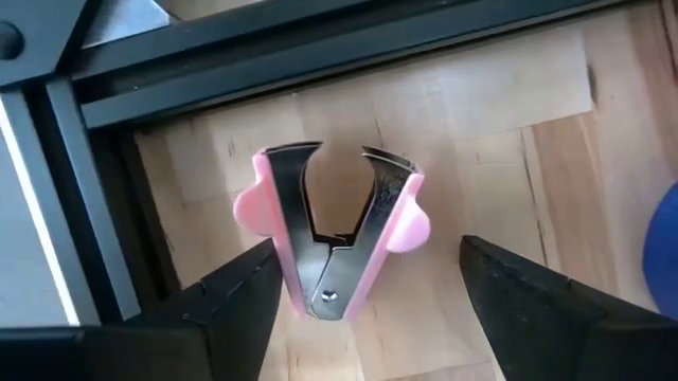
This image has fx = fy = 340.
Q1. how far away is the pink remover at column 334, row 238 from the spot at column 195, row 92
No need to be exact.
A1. Approx. 5cm

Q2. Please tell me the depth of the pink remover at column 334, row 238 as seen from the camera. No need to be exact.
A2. Approx. 10cm

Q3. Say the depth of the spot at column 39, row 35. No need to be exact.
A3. Approx. 8cm

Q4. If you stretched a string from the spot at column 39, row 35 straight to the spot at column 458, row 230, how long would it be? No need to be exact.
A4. Approx. 13cm

